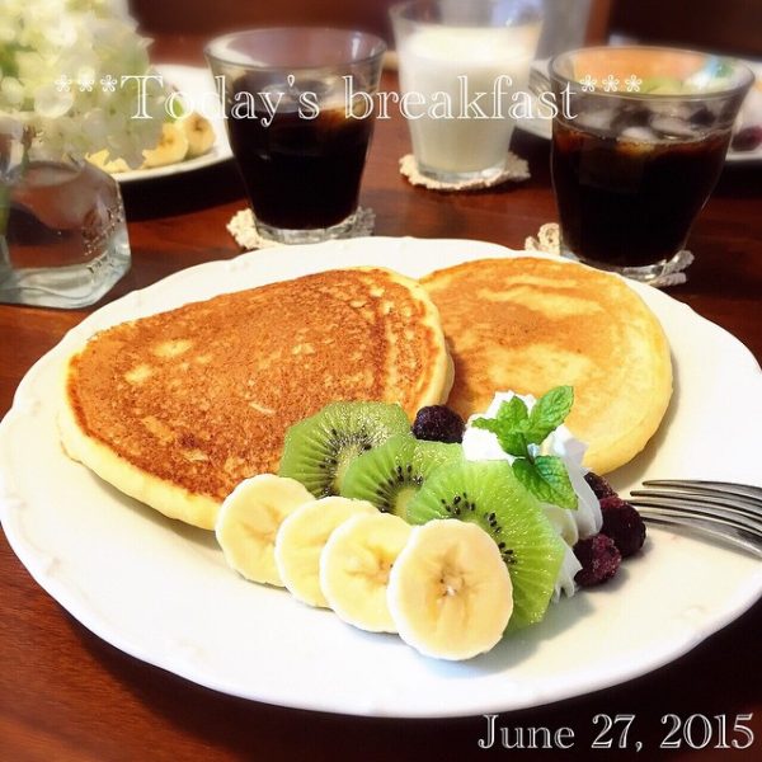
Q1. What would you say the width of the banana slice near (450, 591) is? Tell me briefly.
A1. The banana slice near (450, 591): about 3.3 cm.

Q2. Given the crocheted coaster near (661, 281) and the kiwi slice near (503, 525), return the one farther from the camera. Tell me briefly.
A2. The crocheted coaster is deeper.

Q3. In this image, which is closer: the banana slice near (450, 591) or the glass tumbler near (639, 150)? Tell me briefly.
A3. The banana slice, it seems.

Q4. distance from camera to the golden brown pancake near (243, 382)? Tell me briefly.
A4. It's roughly 45.4 cm from the lens.

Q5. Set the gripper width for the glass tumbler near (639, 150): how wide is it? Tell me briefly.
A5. Something like 9.3 cm.

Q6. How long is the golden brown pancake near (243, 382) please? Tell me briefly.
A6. Looks like 13.5 cm.

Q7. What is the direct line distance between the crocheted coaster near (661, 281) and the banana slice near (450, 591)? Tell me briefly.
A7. Close to 24.2 cm.

